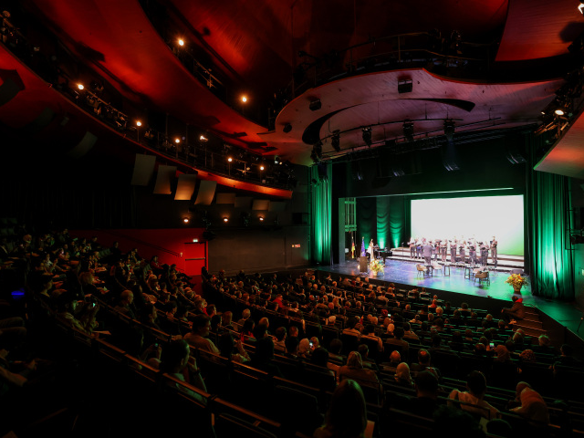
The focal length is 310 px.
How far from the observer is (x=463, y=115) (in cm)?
1122

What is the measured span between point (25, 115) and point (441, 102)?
12456mm

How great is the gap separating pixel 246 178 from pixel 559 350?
12963mm

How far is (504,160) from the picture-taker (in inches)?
501

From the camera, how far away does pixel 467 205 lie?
16589 mm

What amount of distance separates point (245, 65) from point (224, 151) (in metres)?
4.40

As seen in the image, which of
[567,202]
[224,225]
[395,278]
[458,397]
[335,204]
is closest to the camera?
[458,397]

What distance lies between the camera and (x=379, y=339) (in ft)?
17.1

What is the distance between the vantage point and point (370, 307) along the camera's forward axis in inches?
311

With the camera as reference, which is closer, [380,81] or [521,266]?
[380,81]

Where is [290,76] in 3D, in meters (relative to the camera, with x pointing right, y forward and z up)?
(-0.06, 14.50, 6.73)

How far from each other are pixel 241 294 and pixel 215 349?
522 cm

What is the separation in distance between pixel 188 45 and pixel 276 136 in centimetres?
505

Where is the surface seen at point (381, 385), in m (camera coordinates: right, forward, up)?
(0.91, 3.11, -1.69)

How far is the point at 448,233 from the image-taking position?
17.4 m

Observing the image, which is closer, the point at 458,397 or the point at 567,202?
the point at 458,397

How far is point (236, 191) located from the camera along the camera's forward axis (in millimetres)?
16365

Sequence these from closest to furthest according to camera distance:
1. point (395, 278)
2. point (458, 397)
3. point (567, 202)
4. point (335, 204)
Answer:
point (458, 397), point (567, 202), point (395, 278), point (335, 204)

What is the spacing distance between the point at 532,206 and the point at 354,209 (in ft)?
35.1

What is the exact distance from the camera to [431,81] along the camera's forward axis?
804cm

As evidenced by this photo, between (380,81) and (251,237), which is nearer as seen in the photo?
(380,81)

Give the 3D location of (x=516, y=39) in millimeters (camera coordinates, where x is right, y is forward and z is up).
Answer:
(5228, 7114, 4182)

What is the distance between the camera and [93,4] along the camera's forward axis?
807 centimetres
